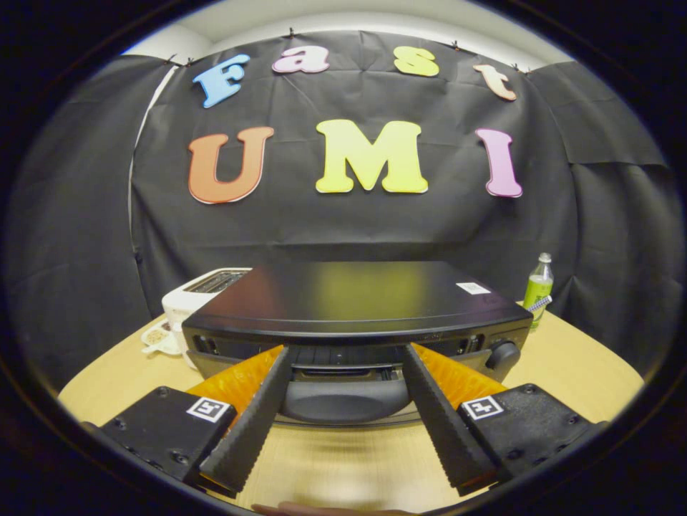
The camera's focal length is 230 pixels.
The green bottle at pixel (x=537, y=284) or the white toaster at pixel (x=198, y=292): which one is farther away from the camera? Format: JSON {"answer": "green bottle"}
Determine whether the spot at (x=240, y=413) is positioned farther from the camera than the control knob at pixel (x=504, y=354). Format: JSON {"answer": false}
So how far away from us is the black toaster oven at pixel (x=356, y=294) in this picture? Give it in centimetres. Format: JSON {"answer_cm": 24.7}
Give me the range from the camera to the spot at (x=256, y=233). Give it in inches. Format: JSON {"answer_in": 26.6}
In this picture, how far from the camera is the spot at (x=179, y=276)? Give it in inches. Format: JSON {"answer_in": 26.0}
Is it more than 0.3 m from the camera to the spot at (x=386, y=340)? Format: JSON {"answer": false}
